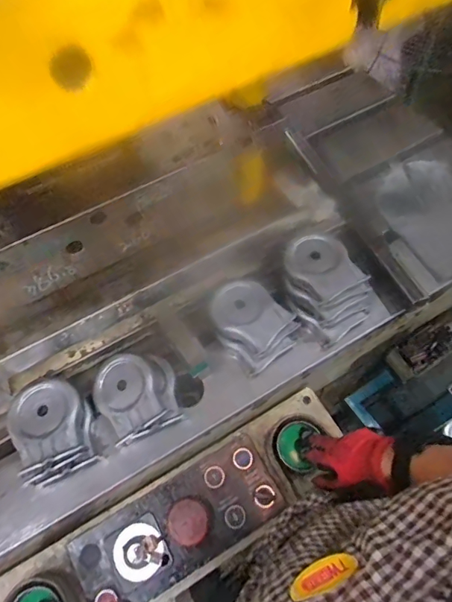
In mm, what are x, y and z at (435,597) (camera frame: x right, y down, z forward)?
(113, 160, 244)

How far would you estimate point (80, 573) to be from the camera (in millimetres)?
610

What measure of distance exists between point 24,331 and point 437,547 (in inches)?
20.21

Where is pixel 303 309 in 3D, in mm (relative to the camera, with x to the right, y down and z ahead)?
(121, 13, 683)

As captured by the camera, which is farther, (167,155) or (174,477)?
(174,477)

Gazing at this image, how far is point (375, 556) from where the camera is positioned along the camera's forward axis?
0.281 m

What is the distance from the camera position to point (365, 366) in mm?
1061

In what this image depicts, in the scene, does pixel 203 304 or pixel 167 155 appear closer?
pixel 167 155

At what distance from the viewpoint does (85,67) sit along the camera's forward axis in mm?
222

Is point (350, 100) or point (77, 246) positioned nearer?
point (77, 246)

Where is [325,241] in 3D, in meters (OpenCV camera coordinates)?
(0.162, -0.098, 0.702)

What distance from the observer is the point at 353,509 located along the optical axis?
1.361 feet

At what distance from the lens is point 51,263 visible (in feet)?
1.741

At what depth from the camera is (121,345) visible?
680 mm

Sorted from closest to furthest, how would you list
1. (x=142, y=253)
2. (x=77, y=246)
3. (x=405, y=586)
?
(x=405, y=586), (x=77, y=246), (x=142, y=253)

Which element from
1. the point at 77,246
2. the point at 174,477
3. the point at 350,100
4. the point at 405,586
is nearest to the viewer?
the point at 405,586

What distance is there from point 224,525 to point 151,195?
46.2 centimetres

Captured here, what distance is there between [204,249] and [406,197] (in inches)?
15.47

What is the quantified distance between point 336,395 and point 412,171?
563 mm

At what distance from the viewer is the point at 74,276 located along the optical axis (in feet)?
1.857

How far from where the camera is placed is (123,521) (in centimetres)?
63.4

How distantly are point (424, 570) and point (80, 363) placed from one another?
53.1 centimetres

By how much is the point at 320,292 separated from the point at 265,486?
29.6 centimetres
